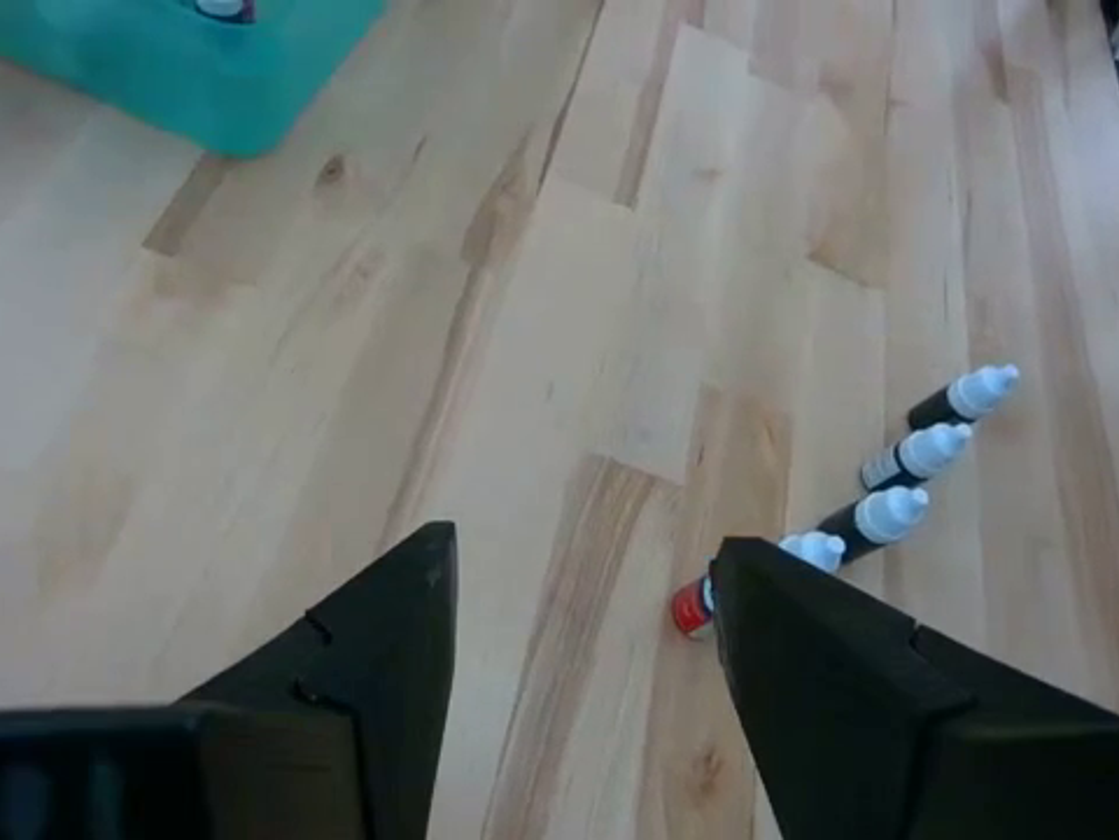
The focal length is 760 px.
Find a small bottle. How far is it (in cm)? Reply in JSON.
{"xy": [929, 446], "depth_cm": 28.0}
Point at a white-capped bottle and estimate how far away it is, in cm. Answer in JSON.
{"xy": [873, 523], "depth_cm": 26.3}
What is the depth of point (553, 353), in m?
0.298
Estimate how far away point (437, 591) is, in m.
0.087
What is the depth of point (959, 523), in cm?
31.4
